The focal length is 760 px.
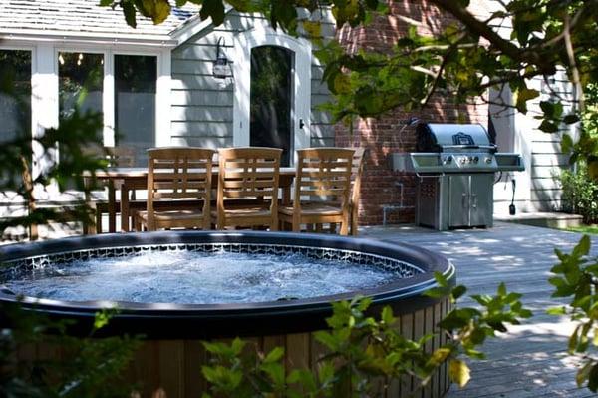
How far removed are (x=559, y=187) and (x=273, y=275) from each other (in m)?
8.60

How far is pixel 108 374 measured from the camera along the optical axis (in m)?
1.02

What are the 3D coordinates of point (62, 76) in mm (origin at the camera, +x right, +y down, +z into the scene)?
(-2843, -1472, 9078)

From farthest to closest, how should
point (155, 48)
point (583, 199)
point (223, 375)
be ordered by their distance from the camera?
point (583, 199), point (155, 48), point (223, 375)

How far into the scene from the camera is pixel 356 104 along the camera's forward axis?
5.49 feet

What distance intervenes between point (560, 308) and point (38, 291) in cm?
326

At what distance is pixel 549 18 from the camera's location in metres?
1.77

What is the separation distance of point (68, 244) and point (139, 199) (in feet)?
16.7

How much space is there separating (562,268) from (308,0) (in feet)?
2.82

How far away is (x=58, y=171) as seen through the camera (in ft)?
2.89

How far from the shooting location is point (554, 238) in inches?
371

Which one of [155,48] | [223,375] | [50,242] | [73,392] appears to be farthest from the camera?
[155,48]

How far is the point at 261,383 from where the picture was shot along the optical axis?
1333mm

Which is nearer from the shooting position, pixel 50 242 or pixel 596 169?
pixel 596 169

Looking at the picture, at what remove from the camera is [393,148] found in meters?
10.2

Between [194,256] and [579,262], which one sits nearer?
[579,262]

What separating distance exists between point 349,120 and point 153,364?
139 centimetres

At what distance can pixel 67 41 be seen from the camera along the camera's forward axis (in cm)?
893

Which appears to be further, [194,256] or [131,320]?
[194,256]

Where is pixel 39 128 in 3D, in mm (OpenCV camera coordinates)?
(-367, -100, 1067)

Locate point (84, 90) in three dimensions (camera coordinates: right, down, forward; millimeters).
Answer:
(-287, -145, 1010)

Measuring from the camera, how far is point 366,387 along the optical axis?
138cm

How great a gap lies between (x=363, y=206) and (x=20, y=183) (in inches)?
366
